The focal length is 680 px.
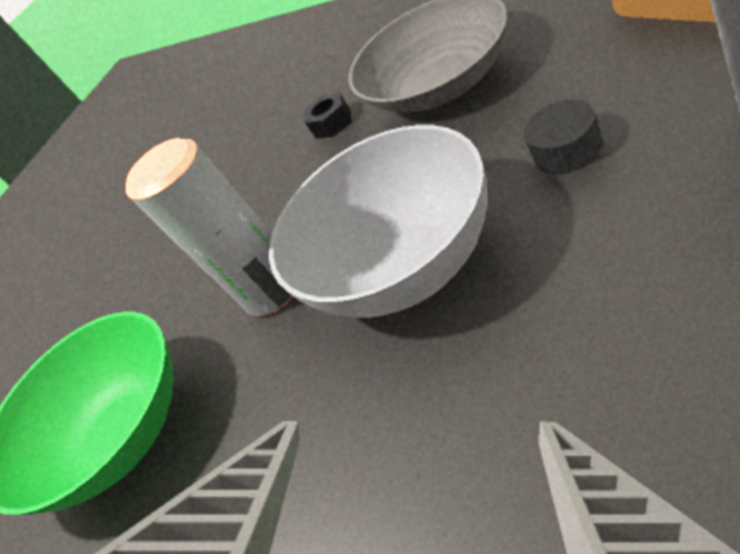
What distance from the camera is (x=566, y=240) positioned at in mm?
421

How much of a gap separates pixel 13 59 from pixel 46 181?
129.2 centimetres

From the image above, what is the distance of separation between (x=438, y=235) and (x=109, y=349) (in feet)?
0.874

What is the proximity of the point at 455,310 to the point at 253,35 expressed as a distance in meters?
0.600

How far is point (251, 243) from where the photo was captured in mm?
472

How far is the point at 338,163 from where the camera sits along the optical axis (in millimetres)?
500

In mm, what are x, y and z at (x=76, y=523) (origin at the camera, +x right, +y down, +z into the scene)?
(-194, 164, 468)

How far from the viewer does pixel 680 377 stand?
12.92 inches

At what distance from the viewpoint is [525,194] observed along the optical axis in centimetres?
46.5

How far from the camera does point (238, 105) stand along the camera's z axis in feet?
2.530

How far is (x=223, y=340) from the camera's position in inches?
20.42

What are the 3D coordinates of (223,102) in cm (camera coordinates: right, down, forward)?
(-16.5, -19.9, 79.5)

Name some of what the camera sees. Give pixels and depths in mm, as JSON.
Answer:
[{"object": "nut", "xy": [330, 120], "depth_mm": 624}, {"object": "bowl", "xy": [383, 223], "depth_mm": 507}, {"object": "cap", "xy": [563, 136], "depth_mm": 446}, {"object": "can", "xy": [209, 222], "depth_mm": 447}]

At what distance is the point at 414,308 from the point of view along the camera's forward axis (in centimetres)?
44.6

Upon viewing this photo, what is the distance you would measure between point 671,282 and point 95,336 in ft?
1.349
